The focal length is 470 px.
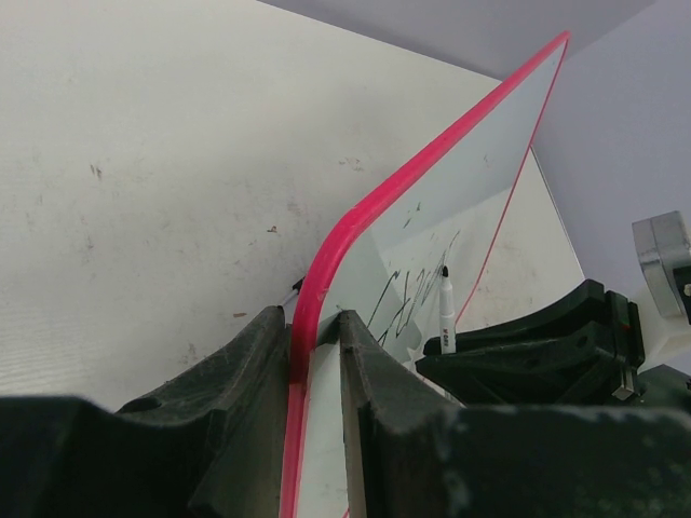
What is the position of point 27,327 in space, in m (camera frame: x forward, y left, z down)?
(0.282, 0.199, 0.043)

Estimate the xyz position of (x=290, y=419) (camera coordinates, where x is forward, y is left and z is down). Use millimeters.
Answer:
(139, 16, 48)

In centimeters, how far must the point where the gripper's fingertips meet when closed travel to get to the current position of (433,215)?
8.3

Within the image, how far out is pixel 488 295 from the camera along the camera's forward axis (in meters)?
0.636

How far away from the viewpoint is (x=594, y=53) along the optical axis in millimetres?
891

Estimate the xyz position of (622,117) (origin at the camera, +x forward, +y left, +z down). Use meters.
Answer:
(0.864, -0.503, -0.258)

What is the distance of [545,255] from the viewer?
788mm

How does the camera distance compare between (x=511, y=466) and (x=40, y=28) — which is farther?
(x=40, y=28)

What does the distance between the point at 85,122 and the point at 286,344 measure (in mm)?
316

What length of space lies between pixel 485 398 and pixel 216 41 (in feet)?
1.363

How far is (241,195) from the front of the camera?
0.424 metres

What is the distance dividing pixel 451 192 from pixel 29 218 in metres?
0.275

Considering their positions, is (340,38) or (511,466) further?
(340,38)

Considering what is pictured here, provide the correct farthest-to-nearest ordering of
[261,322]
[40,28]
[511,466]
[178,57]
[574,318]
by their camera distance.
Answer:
[178,57]
[40,28]
[574,318]
[261,322]
[511,466]

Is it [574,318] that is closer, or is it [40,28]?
[574,318]

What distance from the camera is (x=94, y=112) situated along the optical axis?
359 mm

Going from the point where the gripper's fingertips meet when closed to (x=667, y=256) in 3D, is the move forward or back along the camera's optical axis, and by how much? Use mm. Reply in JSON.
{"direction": "forward", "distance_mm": 75}

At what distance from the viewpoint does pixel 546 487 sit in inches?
1.18

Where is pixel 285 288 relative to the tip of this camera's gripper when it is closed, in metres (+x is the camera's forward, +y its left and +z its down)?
(0.273, 0.044, 0.008)

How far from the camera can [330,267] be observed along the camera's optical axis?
12.1 cm

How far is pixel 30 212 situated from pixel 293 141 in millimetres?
261

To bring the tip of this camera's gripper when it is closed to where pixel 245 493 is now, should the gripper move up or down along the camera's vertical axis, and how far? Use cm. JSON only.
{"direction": "down", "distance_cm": 2.0}

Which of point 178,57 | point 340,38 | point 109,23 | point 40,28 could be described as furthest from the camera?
point 340,38

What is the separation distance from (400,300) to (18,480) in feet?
0.619

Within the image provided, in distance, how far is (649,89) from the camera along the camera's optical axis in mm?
832

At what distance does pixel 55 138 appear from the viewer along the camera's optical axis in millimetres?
332

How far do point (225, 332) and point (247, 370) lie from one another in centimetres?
29.2
